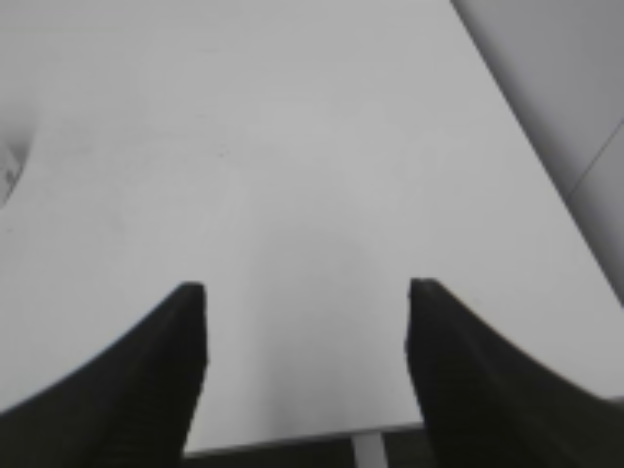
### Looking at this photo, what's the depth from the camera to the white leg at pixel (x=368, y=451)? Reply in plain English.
Close to 33.0 cm.

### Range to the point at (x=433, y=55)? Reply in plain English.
Somewhere near 58.1 cm.

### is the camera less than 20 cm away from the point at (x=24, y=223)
No.

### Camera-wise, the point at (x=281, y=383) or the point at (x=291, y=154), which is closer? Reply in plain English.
The point at (x=281, y=383) is the nearer one.

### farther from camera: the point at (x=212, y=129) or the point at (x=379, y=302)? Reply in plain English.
It's the point at (x=212, y=129).

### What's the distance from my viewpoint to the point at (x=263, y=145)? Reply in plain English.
47.7 cm or so.

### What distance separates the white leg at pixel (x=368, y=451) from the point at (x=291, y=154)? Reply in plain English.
Estimated: 27.0 cm.

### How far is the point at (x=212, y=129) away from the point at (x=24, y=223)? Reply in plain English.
roughly 18.8 cm

